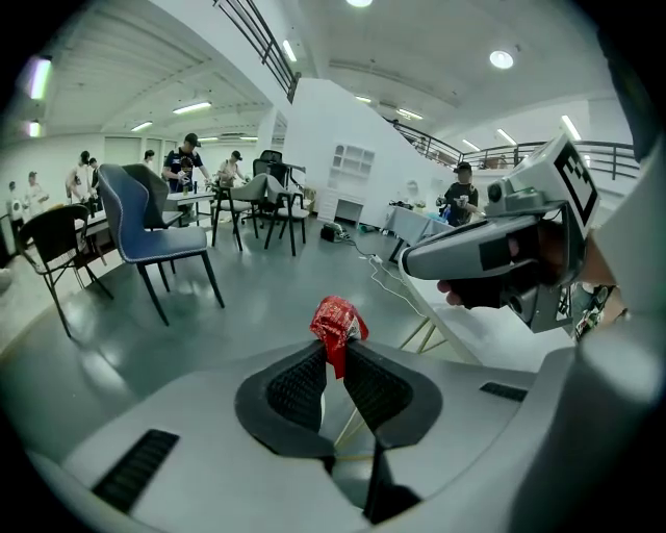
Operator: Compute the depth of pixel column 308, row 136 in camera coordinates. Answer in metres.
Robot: 3.614 m.
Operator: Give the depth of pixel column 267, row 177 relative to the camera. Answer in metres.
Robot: 1.607 m.
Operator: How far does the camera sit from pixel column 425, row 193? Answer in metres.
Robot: 4.112 m.
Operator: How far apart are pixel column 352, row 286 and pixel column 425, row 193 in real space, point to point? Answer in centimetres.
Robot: 432.3 cm.
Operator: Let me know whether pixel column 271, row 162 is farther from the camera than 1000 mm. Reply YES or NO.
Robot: YES.
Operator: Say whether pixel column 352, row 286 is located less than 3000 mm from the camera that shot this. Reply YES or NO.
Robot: YES.
